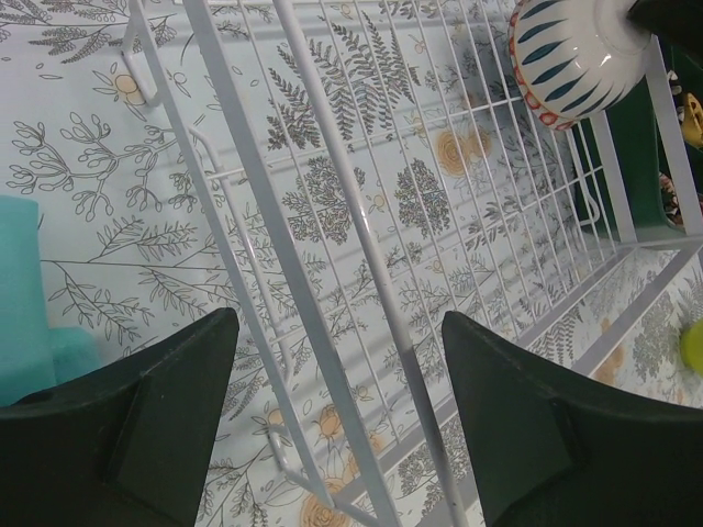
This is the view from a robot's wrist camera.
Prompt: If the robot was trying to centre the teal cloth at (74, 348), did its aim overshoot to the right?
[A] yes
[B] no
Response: [A]

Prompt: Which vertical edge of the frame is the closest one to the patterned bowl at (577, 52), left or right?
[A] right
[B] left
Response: [A]

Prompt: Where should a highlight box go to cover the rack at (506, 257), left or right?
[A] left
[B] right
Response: [B]

